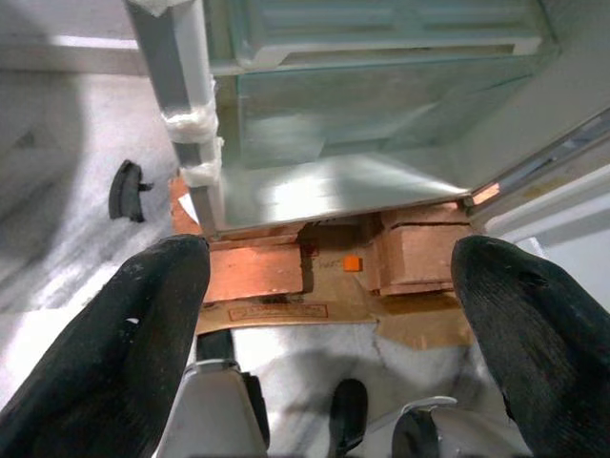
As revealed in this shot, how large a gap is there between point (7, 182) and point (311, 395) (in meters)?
0.67

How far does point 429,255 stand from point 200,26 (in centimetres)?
51.6

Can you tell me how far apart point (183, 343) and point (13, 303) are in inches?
29.05

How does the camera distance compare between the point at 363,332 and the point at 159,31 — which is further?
the point at 363,332

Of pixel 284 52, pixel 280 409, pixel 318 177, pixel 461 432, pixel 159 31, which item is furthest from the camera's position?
pixel 280 409

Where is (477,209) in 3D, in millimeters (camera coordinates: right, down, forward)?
(260, -28, 593)

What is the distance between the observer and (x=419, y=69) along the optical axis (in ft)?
1.23

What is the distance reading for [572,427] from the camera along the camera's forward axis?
0.200 feet

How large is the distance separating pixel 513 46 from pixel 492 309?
1.249 ft

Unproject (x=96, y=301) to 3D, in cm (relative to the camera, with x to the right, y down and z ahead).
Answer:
(-3.6, 1.3, 6.5)

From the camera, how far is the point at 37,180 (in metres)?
0.69

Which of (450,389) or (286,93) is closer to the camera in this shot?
(286,93)

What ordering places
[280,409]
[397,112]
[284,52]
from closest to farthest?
[284,52]
[397,112]
[280,409]

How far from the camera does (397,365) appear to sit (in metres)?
0.74

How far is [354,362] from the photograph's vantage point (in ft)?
2.39

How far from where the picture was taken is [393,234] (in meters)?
0.64

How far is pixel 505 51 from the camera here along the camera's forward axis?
1.227 feet

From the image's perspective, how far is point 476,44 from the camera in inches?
13.93

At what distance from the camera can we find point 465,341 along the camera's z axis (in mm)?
766

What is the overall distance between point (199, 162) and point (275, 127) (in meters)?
0.16

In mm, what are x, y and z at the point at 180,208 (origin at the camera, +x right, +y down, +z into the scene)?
(-184, -28, 551)

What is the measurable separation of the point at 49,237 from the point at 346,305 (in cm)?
54.8

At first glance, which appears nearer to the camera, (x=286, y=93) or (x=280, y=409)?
(x=286, y=93)
